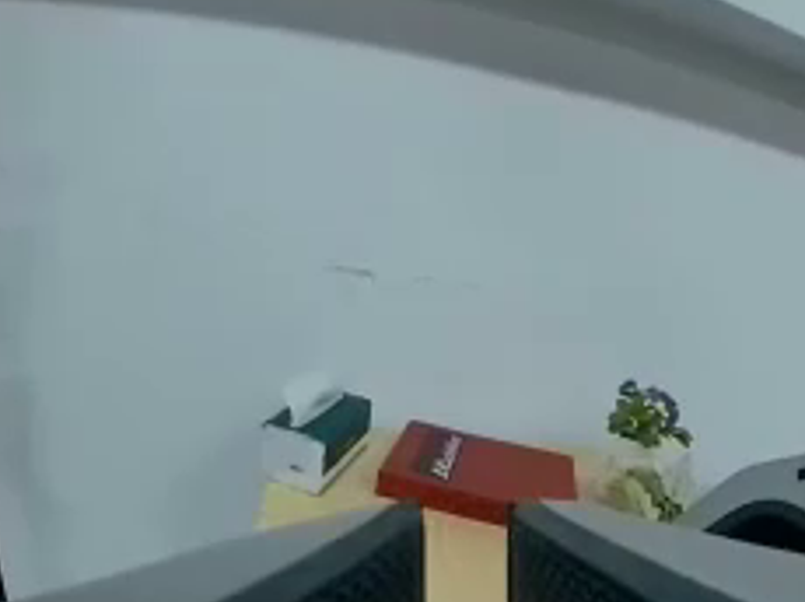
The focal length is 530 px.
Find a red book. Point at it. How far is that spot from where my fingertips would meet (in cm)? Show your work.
Where the fingertips would meet: at (490, 497), depth ≈ 11.0 cm
Red book: at (460, 474), depth ≈ 63.3 cm
Ahead = object depth − fingertip depth = 63.3 − 11.0 = 52.3 cm
Right of the fingertips ≈ -0.1 cm
Down from the fingertips ≈ 22.3 cm
Distance = √(ahead² + right² + down²) = √(52.3² + (-0.1)² + 22.3²) = 56.9 cm
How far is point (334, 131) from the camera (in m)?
0.743
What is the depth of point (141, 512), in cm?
74.4
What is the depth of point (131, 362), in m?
0.717
